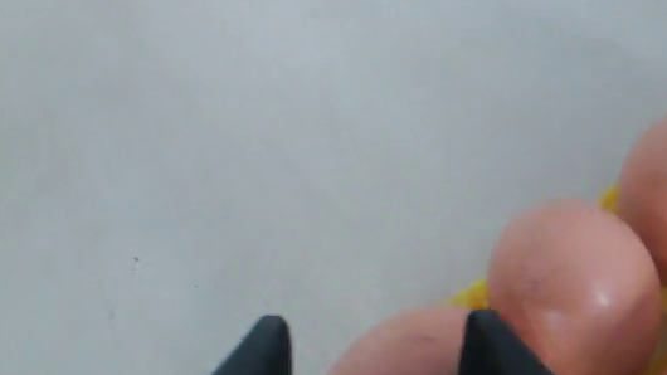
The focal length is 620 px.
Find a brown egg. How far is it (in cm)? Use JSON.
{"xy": [574, 282], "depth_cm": 14.4}
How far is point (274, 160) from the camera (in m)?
0.295
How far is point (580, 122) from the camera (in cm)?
28.0
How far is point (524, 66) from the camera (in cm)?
31.2
